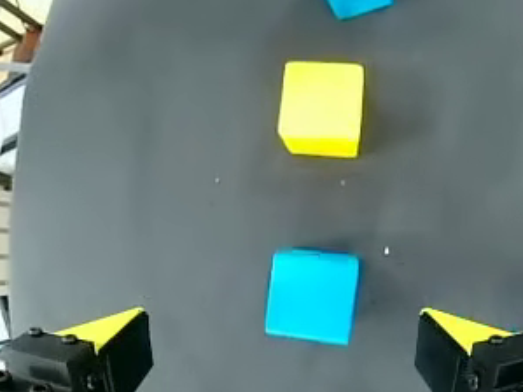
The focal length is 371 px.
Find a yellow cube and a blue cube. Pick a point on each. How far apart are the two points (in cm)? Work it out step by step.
Yellow cube: pixel (324, 111), depth ≈ 13.2 cm
Blue cube: pixel (312, 296), depth ≈ 12.4 cm
Difference across the image ≈ 6.6 cm
Depth difference = 13.2 - 12.4 = 0.8 cm
Total distance = √(difference across the image² + depth difference²) = √(6.6² + 0.8²) = 6.6 cm
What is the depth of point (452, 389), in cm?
7.5
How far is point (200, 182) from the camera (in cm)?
16.8
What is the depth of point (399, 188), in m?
0.154
